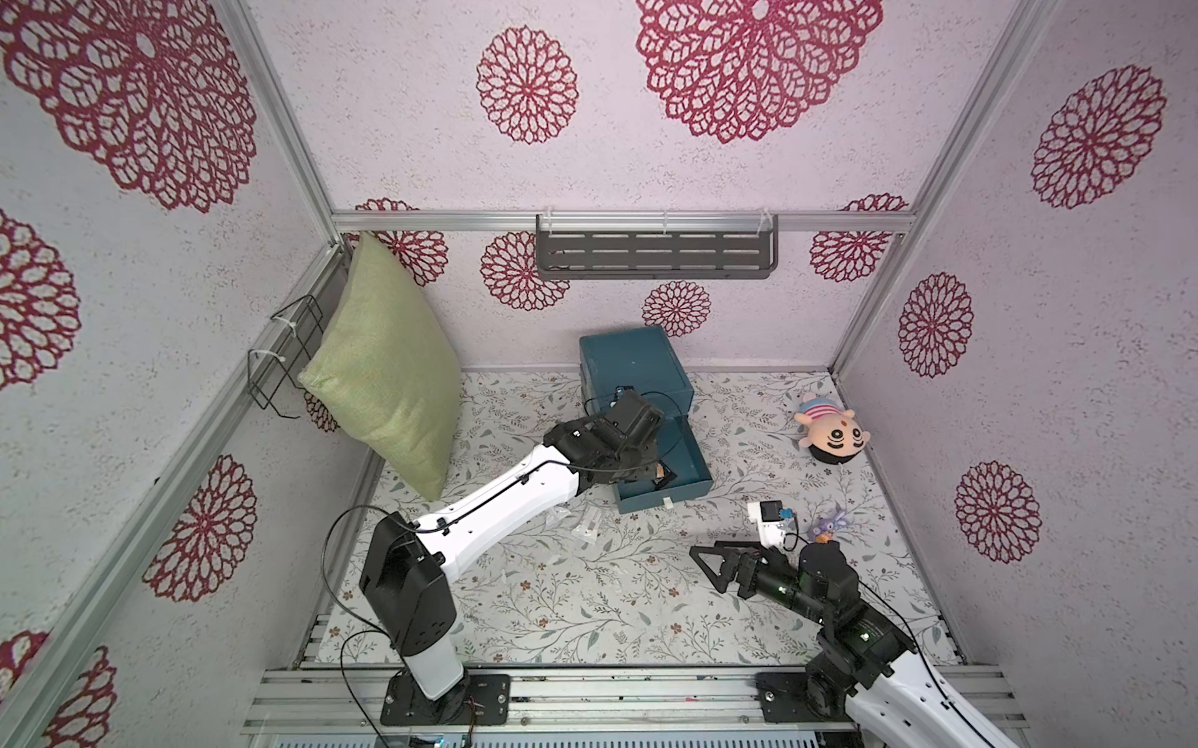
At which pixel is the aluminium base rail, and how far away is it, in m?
(717, 700), 0.766 m
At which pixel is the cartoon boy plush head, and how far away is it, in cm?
(835, 436), 99.7 cm
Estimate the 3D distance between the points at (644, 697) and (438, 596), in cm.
49.4
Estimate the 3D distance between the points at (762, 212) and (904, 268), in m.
0.359
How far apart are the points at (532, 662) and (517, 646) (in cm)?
3.7
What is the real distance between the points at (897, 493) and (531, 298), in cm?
96.1
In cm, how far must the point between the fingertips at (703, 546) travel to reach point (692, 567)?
15.5
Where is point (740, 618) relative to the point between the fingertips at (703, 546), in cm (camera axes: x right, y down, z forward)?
8.3, 15.0, 7.0
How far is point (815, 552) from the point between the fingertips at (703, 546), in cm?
19.6
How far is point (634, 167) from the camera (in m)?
0.890
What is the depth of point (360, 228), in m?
0.945
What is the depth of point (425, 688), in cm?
61.1
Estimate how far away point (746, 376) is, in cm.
123.9
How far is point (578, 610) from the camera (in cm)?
85.2
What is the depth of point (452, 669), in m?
0.634
